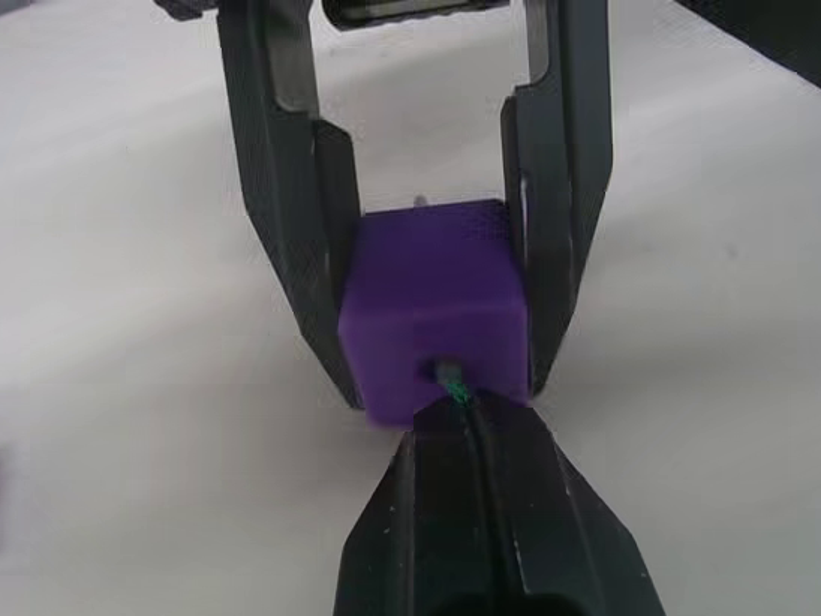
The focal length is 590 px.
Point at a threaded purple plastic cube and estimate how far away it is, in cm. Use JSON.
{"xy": [435, 288], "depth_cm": 9.3}
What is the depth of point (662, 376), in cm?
10.6
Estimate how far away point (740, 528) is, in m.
0.089
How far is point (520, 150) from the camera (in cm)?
8.3
